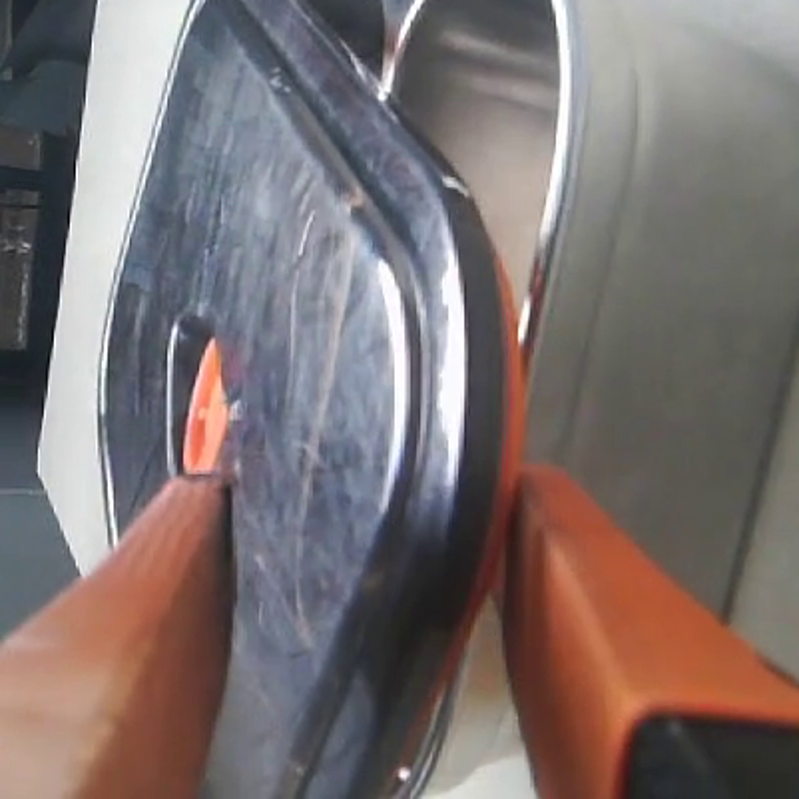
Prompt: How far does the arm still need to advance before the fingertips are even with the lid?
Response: 1.9cm

